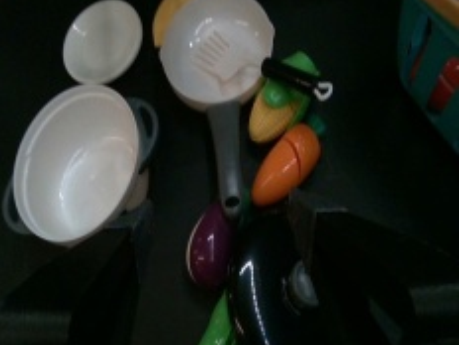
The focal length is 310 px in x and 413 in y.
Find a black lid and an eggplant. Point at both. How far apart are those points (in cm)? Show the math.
Black lid: at (285, 306), depth ≈ 23.0 cm
Eggplant: at (212, 246), depth ≈ 26.3 cm
Offset in the image plane ≈ 6.0 cm
Depth offset = 26.3 - 23.0 = 3.3 cm
Total distance = √(offset in the image plane² + depth offset²) = √(6.0² + 3.3²) = 6.8 cm
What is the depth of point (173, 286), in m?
0.285
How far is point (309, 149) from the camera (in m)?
0.280
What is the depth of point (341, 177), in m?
0.299
